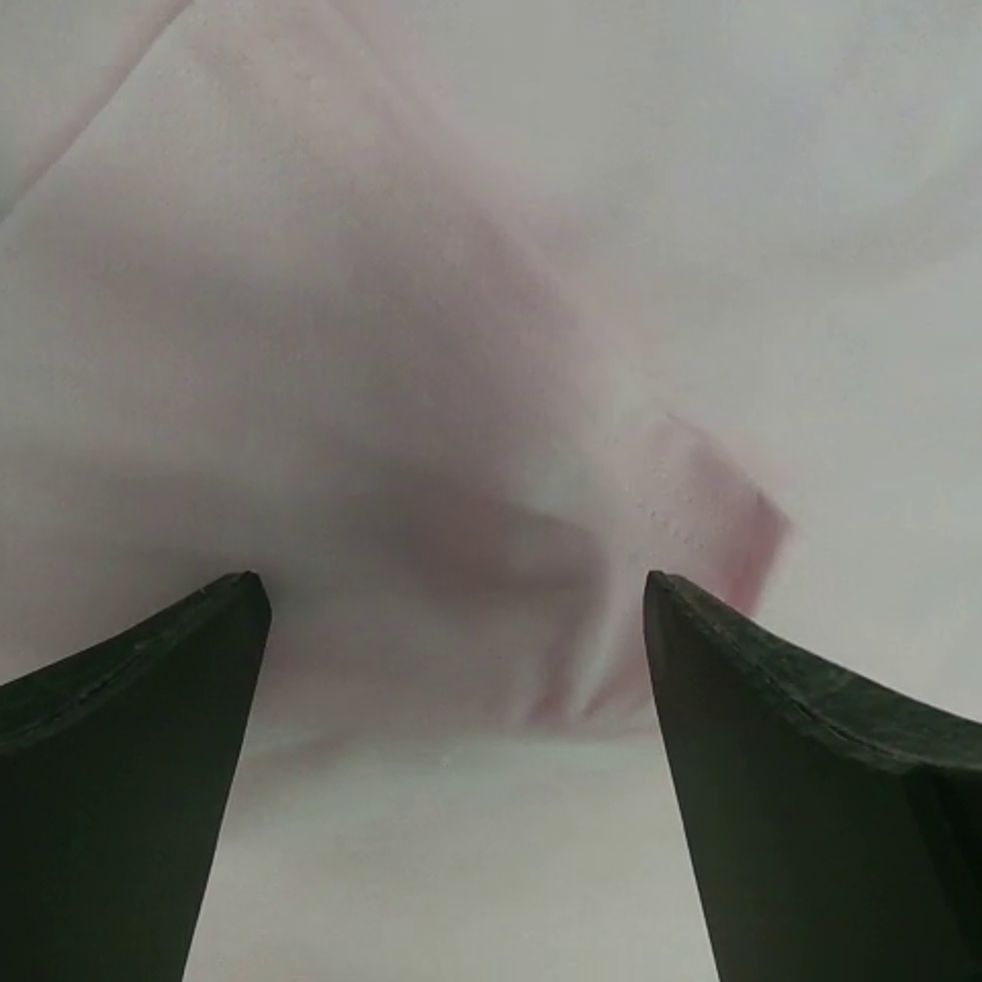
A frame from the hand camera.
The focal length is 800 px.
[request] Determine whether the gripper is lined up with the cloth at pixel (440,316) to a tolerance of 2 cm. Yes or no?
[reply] No
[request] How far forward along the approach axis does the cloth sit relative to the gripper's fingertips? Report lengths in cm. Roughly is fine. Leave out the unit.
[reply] 4
